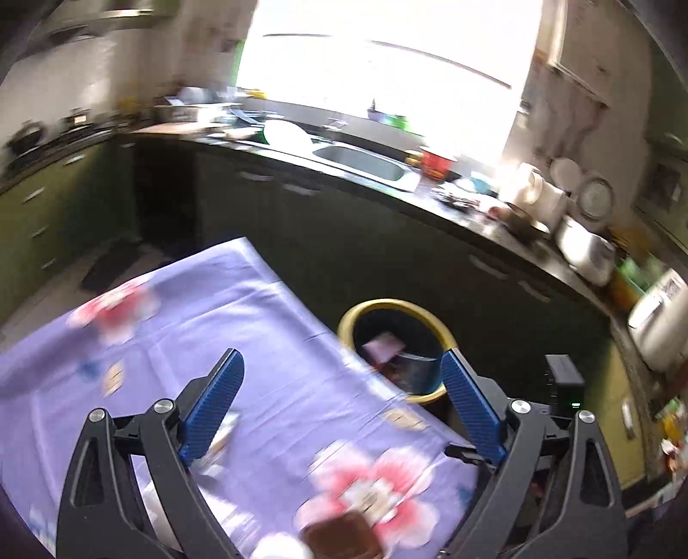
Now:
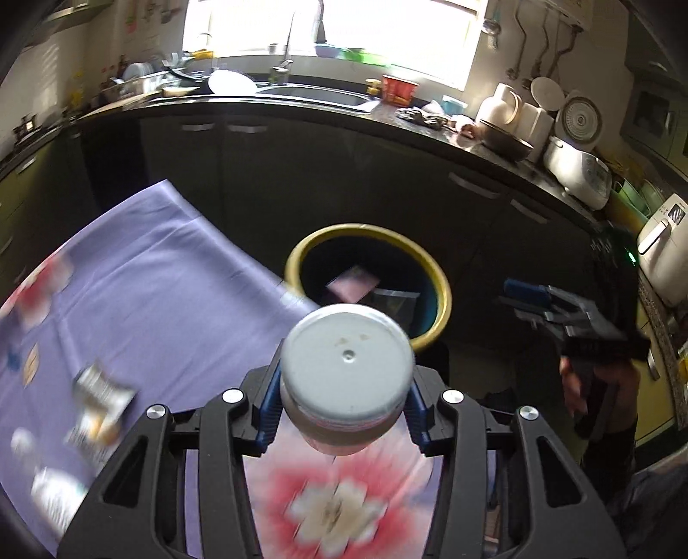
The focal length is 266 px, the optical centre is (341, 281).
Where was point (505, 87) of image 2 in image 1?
[531, 169]
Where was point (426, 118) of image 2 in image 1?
[456, 201]
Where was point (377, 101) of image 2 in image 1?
[416, 174]
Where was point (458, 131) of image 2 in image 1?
[483, 212]
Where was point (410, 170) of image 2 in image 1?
[438, 250]
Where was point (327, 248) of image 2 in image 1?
[370, 317]
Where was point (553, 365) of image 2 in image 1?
hidden
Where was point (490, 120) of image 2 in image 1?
[513, 201]
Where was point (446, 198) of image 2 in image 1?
[465, 275]
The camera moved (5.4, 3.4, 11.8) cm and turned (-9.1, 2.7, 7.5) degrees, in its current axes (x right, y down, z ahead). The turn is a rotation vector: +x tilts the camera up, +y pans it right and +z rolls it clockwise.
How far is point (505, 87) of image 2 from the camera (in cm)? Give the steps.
In image 1: (531, 169)
Lens distortion: too large to triangulate
Estimated depth ≈ 63.5 cm
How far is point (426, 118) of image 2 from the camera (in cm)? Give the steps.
In image 1: (456, 201)
Lens distortion: too large to triangulate
Estimated depth ≈ 61.7 cm
